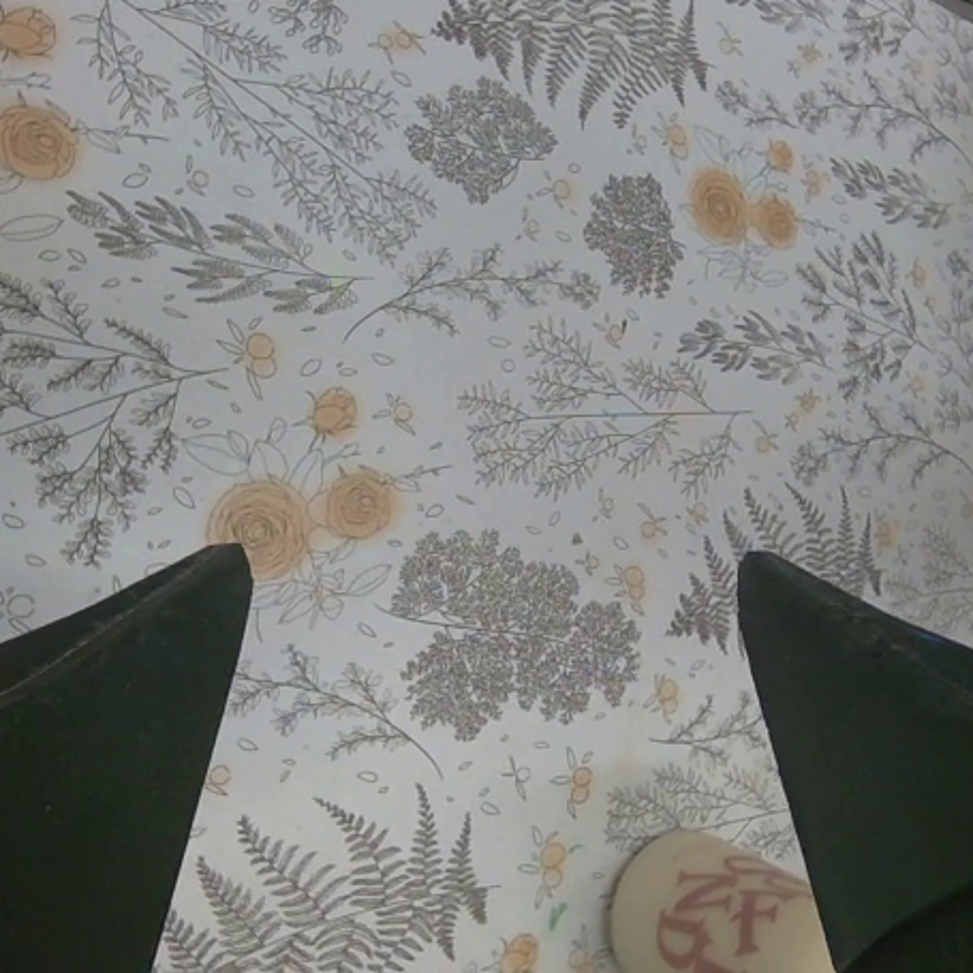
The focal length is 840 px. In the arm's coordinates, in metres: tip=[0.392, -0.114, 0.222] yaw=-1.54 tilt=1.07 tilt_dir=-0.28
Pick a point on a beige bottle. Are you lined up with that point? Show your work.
Beige bottle: at (702, 907)
Spot straight below the gripper: (244, 563)
Gap right in the image ≈ 0.178 m
Gap up in the image ≈ -0.142 m
Image right, in the arm's axes = (cos(yaw), sin(yaw)) = (cos(-1.54), sin(-1.54)) = (0.031, -1.000)
Image up, in the arm's axes = (-sin(yaw), cos(yaw)) = (1.000, 0.031)
Move = gap right * image right + gap up * image up = 0.178 * (0.031, -1.000) + (-0.142) * (1.000, 0.031) = (-0.136, -0.182) m
Target = tip + move = (0.392, -0.114) + (-0.136, -0.182) = (0.256, -0.296) m
Distance to move = sqrt((-0.136)^2 + (-0.182)^2) = 0.227 m
Lined up (within 0.02 m)? 0.227 >= 0.02, so no
